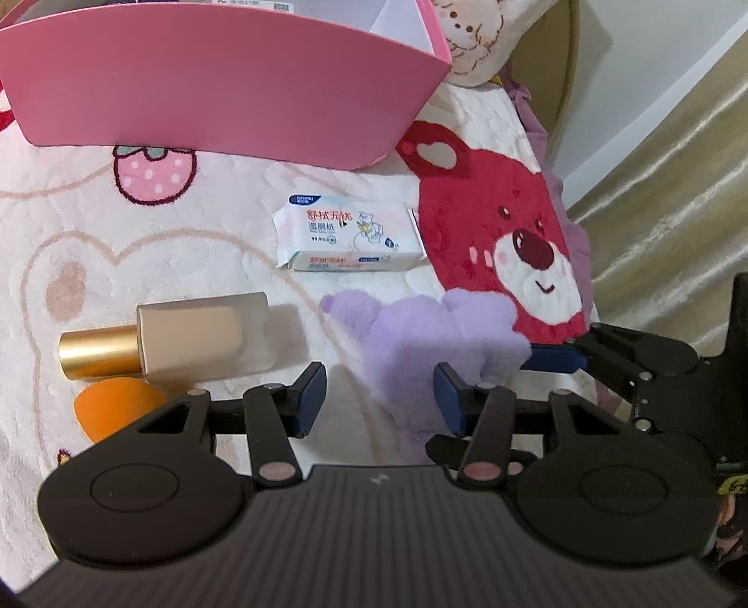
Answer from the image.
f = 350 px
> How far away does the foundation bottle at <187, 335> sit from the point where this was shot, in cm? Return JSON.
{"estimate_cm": 13.6}
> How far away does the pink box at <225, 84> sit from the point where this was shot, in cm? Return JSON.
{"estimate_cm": 15.3}
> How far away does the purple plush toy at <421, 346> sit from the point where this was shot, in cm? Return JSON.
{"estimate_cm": 17.1}
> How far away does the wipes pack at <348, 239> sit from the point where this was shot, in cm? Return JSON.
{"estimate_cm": 19.7}
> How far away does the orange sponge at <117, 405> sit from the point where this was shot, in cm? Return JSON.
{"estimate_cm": 10.9}
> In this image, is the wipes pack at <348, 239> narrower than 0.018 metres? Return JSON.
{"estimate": false}
